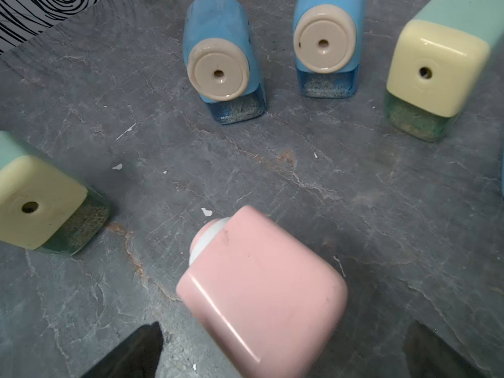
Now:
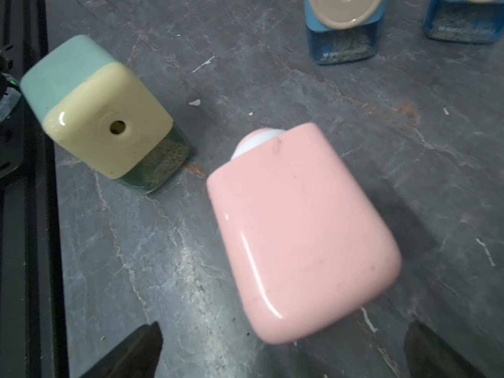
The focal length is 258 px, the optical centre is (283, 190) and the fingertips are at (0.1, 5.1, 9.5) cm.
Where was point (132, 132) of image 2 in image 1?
[45, 208]
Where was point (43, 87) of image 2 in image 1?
out of view
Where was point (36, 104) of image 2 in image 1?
out of view
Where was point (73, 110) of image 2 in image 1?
out of view
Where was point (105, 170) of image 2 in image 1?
[22, 244]
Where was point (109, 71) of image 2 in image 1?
[17, 164]
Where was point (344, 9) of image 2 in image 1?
[222, 88]
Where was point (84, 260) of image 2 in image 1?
[12, 326]
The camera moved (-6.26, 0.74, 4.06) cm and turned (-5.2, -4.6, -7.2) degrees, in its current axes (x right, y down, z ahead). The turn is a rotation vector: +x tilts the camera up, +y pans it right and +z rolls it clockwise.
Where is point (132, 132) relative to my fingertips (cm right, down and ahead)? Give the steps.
In image 1: (45, 208)
Lens distortion: small
Without the rotation = (45, 208) rotated by (5.2, 4.6, 7.2) degrees = (81, 157)
Shift in x = 81 - 132 = -51 px
Pixels from centre = 81 - 283 = -202 px
Depth = (focal length * move right - pixels from centre * move ahead) / shift = (258 * (-6.26) - (-202) * 4.06) / (-51) = (-1615.08 - (-820.12)) / (-51) = -794.96 / (-51) = 15.6 cm
Right of the camera ~ -9.1 cm
Down from the camera ~ -3.3 cm
From the fingertips = (right, down, depth) - fingertips = (-9.1, -3.3, 15.6) - (0.1, 5.1, 9.5) = (-9.2, -8.4, 6.1) cm
Between the fingers? no
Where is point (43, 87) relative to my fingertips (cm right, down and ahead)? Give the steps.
In image 1: out of view, so can't triangulate
Depth by eye ~ 14.3 cm
Right of the camera ~ -13.4 cm
Down from the camera ~ -5.3 cm
From the fingertips = (right, down, depth) - fingertips = (-13.4, -5.3, 14.3) - (0.1, 5.1, 9.5) = (-13.5, -10.4, 4.8) cm
Between the fingers? no
